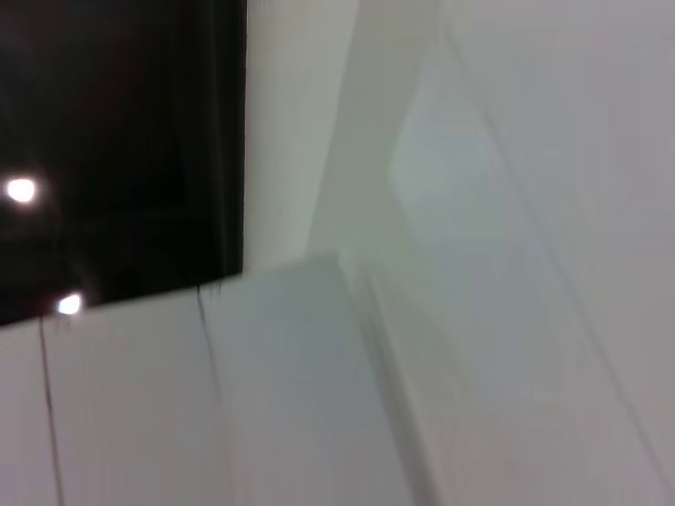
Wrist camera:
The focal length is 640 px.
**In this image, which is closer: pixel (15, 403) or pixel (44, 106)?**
pixel (15, 403)

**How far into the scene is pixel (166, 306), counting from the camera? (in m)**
about 1.34 m

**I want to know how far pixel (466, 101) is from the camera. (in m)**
about 0.84 m

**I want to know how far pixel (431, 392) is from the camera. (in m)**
about 1.19 m

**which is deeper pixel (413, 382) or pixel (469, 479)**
pixel (413, 382)

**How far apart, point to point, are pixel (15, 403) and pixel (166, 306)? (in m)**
about 0.33 m

